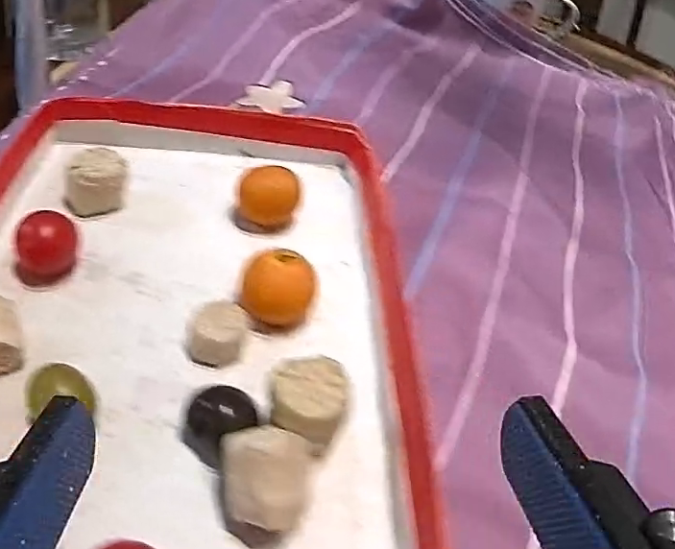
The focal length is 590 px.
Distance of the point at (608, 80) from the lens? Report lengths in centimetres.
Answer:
60.8 centimetres
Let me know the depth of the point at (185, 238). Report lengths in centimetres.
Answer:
29.6 centimetres
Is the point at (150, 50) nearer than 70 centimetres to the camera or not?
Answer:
yep
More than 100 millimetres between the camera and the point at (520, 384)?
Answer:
yep
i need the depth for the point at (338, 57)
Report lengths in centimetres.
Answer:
48.0 centimetres
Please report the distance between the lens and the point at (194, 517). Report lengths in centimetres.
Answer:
18.8 centimetres
